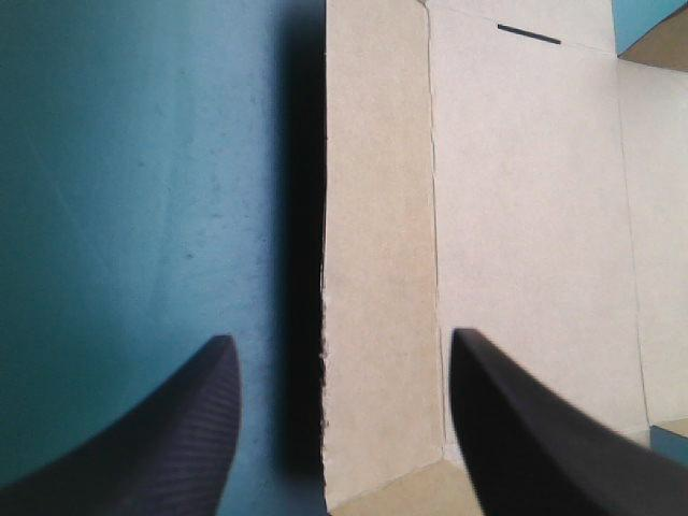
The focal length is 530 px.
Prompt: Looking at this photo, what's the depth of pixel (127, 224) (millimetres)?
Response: Around 251 mm.

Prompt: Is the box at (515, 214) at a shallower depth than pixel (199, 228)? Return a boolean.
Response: false

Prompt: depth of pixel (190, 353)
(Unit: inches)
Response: That's 10.1 in.

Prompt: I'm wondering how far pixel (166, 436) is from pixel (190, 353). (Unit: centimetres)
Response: My estimate is 18.8 cm.

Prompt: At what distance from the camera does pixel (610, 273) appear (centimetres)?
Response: Its depth is about 39.4 cm.

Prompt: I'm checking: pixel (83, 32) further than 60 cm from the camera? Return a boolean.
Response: false

